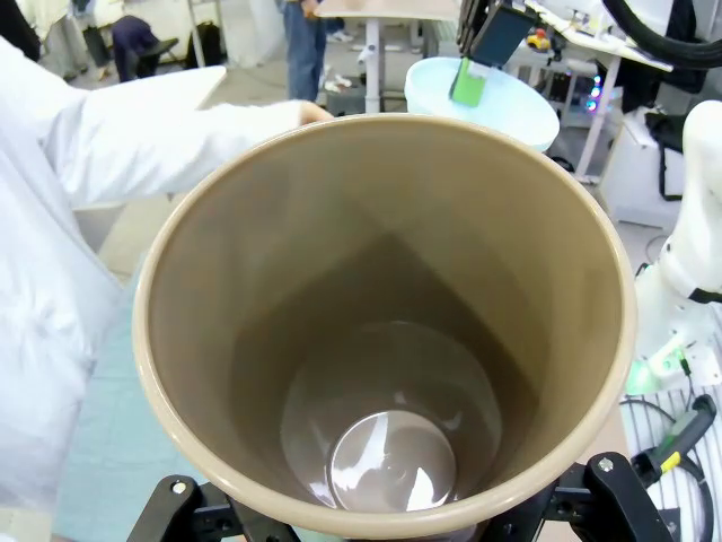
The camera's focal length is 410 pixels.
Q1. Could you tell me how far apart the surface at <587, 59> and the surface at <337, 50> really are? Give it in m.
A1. 2.201

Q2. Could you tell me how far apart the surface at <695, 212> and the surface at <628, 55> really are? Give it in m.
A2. 1.555

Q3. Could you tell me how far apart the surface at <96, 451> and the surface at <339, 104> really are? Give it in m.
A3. 1.917

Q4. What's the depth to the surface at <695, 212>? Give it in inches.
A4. 16.0

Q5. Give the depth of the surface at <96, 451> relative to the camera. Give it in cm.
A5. 34.5

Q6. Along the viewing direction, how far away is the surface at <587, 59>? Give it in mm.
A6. 1923

